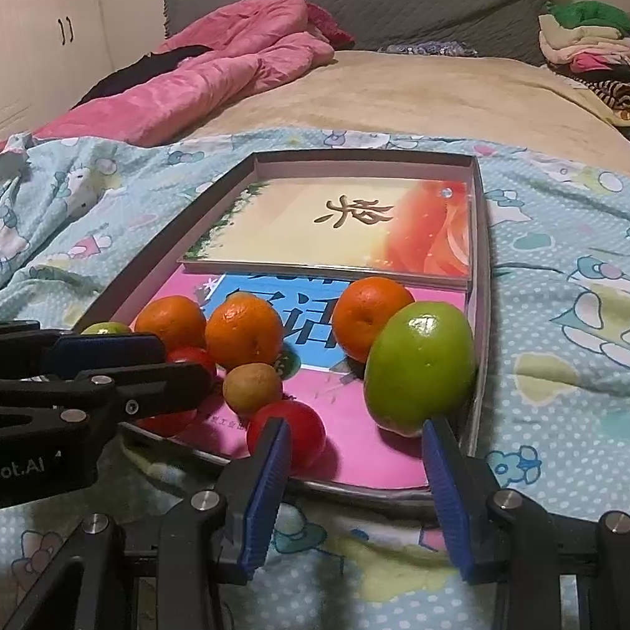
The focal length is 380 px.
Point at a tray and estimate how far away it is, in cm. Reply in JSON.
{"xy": [289, 227], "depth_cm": 27.1}
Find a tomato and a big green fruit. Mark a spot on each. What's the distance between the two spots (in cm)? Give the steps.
Tomato: at (306, 427), depth ≈ 13.7 cm
Big green fruit: at (420, 362), depth ≈ 13.4 cm
Gap across the image ≈ 4.8 cm
Depth gap = 13.7 − 13.4 = 0.3 cm
Straight-line distance = √(gap across the image² + depth gap²) = √(4.8² + 0.3²) = 4.8 cm
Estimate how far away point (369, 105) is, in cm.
59.0
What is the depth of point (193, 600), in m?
0.046
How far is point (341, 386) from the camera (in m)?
0.180
